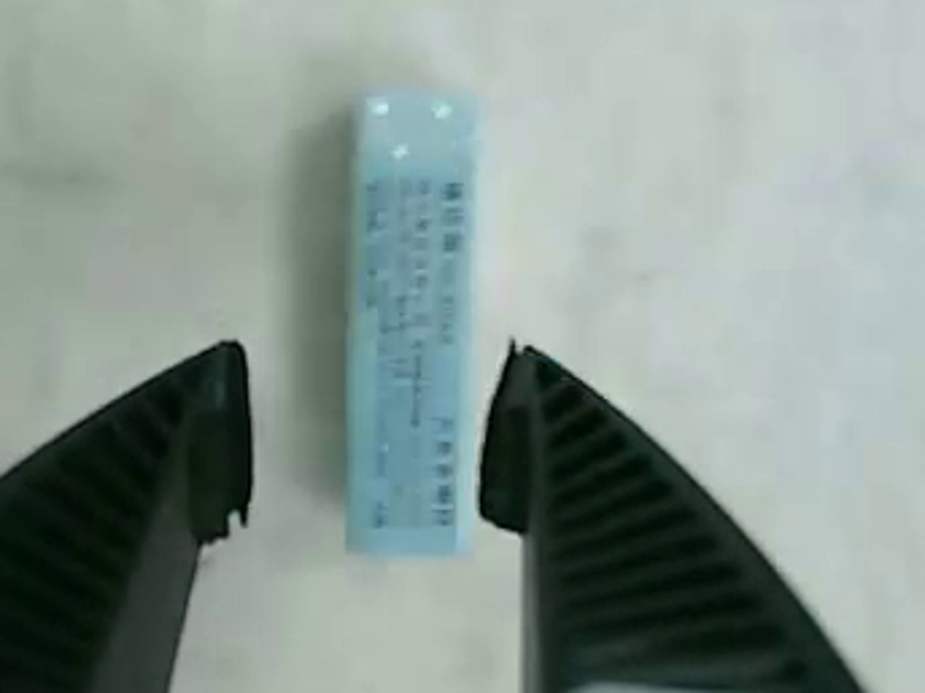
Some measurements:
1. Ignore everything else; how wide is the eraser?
16 mm
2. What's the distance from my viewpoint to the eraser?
155 mm
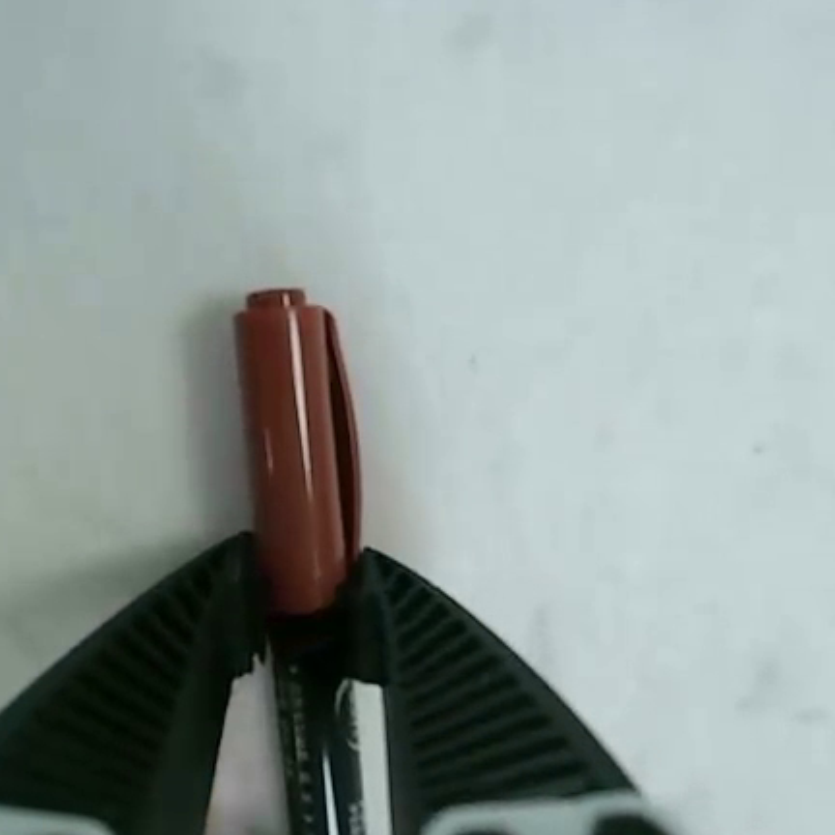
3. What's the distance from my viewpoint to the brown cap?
125 mm
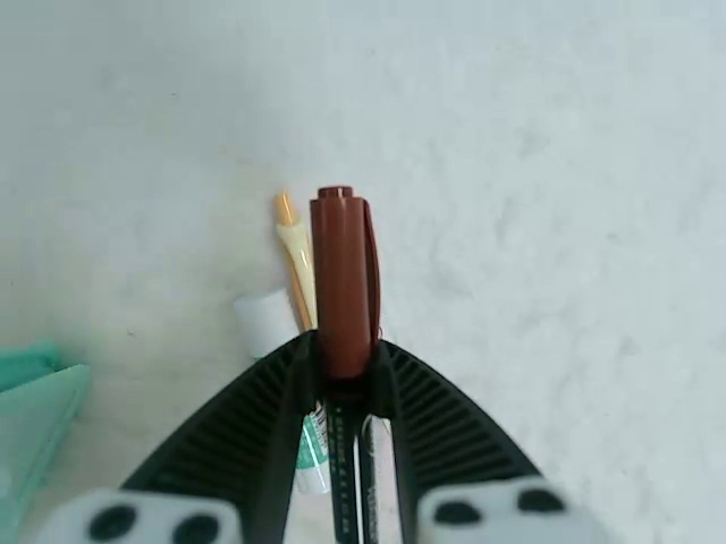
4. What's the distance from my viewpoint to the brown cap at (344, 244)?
125 mm
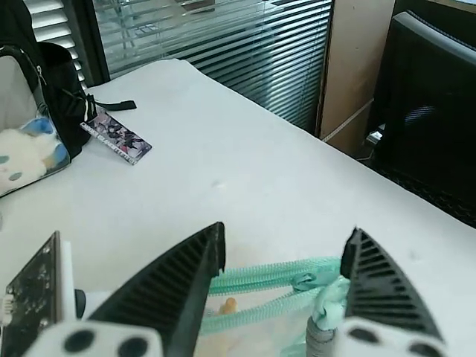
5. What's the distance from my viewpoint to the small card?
517 mm
